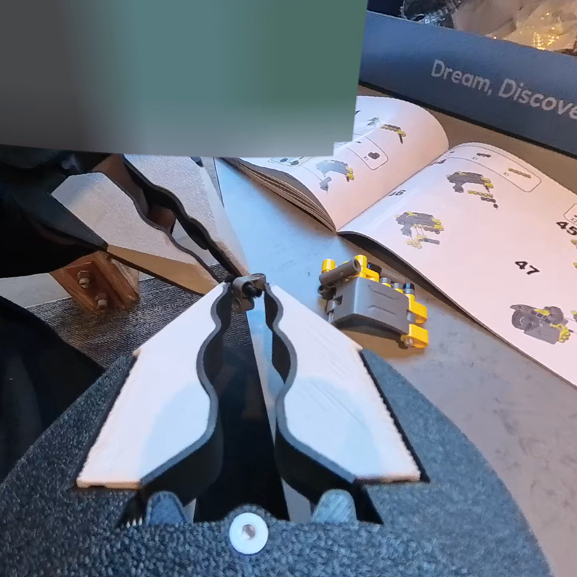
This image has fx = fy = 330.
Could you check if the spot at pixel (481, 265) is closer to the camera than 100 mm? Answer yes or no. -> No
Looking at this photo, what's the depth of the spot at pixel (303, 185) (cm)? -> Approximately 24.3 cm.
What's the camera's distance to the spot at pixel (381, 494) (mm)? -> Around 60 mm.
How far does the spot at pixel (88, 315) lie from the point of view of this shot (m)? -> Roughly 1.020 m.
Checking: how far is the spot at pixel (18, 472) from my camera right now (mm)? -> About 55 mm.
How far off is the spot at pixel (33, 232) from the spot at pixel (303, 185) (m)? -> 0.201 m or so.
